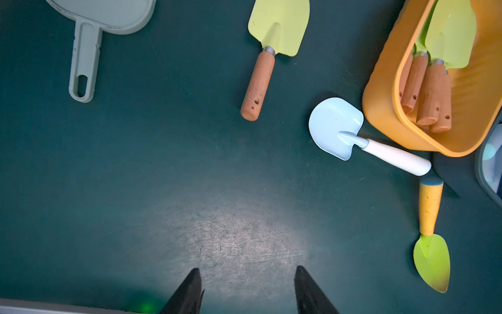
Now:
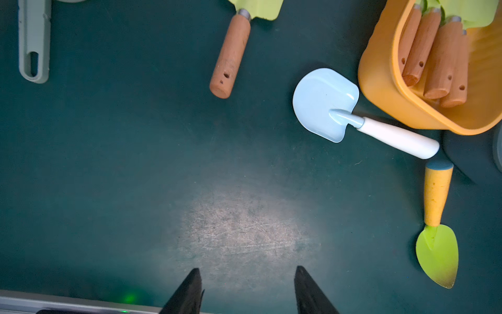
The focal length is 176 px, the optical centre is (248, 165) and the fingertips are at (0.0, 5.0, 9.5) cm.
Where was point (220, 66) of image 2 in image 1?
[251, 94]
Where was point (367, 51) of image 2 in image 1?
[370, 84]
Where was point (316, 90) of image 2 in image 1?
[328, 115]
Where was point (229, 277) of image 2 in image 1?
[247, 285]
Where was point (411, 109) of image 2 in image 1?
[407, 133]
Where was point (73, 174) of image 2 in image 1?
[105, 186]
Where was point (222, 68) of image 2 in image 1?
[253, 96]
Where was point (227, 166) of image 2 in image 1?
[249, 179]
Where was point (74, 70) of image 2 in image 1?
[117, 92]
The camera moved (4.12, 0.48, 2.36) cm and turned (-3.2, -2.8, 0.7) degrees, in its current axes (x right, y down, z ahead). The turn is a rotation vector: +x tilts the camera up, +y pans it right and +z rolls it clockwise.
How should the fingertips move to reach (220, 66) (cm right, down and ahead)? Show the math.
In image 1: (251, 94)
Lens distortion: small
Corrected for the turn = (251, 94) rotated by (3.2, 2.8, -0.7) degrees = (259, 82)
Disparity in x = 259 - 220 = 39 px
Pixels from centre = 259 - 248 = 11 px
Depth = (focal length * move right - pixels from centre * move ahead) / disparity = (176 * 4.12 - 11 * 2.36) / 39 = (725.12 - 25.96) / 39 = 699.16 / 39 = 17.9 cm
Right of the camera ~ -2.8 cm
Down from the camera ~ -9.4 cm
Offset = (right, down, depth) - fingertips = (-2.8, -9.4, 17.9) - (0.0, 5.0, 9.5) = (-2.8, -14.4, 8.4) cm
Between the fingers? no
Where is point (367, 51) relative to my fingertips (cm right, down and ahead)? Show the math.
In image 1: (370, 84)
Lens distortion: small
Corrected for the turn = (370, 84) rotated by (3.2, 2.8, -0.7) degrees = (386, 67)
Disparity in x = 386 - 367 = 19 px
Pixels from centre = 386 - 248 = 138 px
Depth = (focal length * move right - pixels from centre * move ahead) / disparity = (176 * 4.12 - 138 * 2.36) / 19 = (725.12 - 325.68) / 19 = 399.44 / 19 = 21.0 cm
Right of the camera ~ 14.3 cm
Down from the camera ~ -12.9 cm
Offset = (right, down, depth) - fingertips = (14.3, -12.9, 21.0) - (0.0, 5.0, 9.5) = (14.3, -17.9, 11.5) cm
Between the fingers? no
